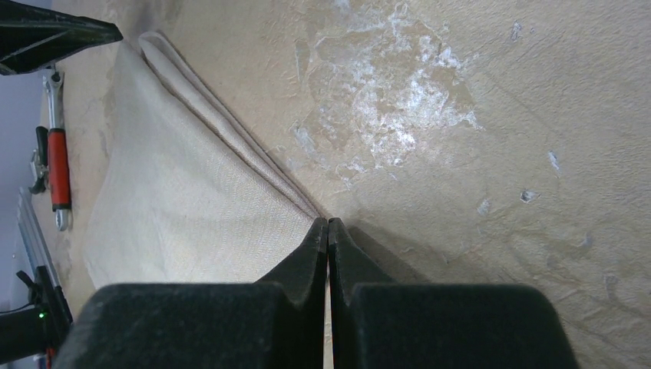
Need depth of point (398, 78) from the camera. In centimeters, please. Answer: I'd say 13.5 cm.
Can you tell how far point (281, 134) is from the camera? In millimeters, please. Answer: 179 mm, roughly.
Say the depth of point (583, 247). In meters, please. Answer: I'd say 0.098 m.
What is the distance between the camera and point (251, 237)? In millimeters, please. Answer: Its depth is about 189 mm.
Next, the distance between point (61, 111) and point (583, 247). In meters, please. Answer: Best guess: 0.576 m.
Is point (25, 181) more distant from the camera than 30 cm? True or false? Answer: True.
